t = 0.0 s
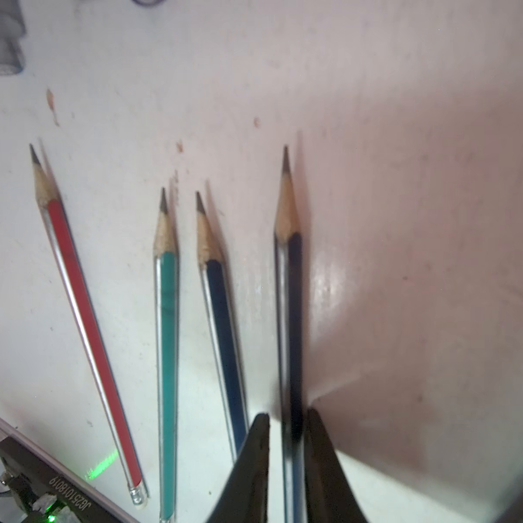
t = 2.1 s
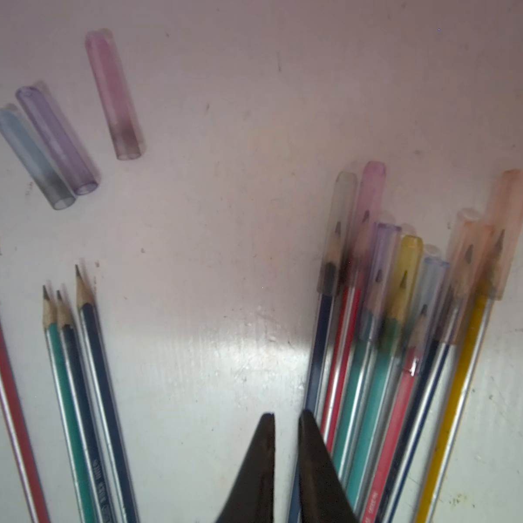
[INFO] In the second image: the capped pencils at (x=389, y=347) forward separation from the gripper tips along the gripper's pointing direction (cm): 4.0
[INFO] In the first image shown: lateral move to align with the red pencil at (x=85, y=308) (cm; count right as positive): -9.3
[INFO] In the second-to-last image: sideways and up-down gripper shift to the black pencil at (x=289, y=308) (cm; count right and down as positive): -0.1, -4.0
